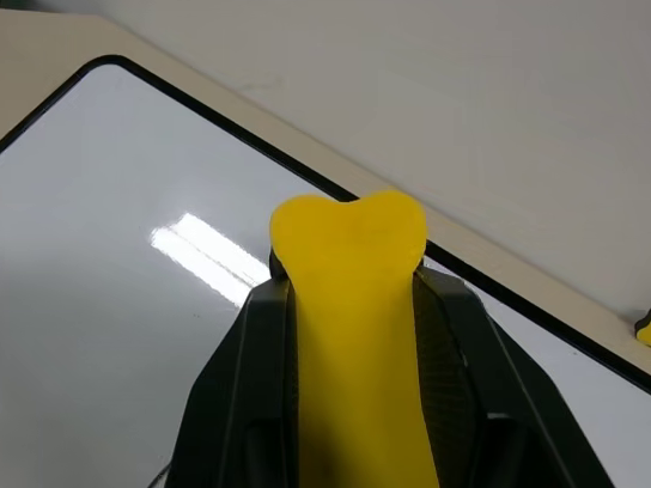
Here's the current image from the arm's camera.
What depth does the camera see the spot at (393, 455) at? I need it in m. 0.086 m
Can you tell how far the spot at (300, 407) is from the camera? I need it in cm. 8.7 cm
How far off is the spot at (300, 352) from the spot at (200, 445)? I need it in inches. 1.3 in
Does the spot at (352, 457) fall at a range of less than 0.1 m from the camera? yes
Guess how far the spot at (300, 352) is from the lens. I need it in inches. 3.5 in
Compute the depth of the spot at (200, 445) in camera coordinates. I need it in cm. 5.9 cm
